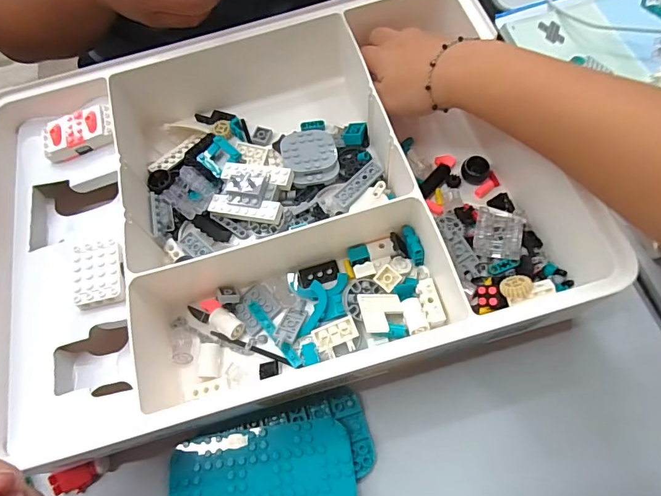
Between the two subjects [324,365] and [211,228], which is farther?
[211,228]

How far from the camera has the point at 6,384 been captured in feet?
0.920

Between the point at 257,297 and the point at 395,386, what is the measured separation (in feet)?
0.413

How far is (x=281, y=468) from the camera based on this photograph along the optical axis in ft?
0.968

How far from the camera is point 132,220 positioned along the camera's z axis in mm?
315

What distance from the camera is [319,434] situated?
30.2 centimetres

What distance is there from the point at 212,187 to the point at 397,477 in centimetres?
27.1

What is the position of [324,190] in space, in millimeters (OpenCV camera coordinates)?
(-6, -50, 372)

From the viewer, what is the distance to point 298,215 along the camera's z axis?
1.197ft

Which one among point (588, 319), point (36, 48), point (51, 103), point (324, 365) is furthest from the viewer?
point (36, 48)

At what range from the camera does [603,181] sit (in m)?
0.248

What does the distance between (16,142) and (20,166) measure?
1.03 inches

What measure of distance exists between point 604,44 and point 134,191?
0.462 metres

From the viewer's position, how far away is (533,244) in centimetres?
34.0

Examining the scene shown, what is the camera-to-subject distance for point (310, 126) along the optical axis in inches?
15.99

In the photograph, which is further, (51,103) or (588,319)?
(51,103)

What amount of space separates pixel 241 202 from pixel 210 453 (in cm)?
19.1

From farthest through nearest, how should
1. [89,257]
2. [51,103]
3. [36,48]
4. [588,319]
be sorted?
1. [36,48]
2. [51,103]
3. [588,319]
4. [89,257]

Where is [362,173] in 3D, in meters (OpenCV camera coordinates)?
(0.027, -0.063, 0.369)

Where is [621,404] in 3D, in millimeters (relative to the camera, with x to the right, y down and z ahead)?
(206, 110, 309)

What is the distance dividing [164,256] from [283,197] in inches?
4.40

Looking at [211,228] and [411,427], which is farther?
[211,228]

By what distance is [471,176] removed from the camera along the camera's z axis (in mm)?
372
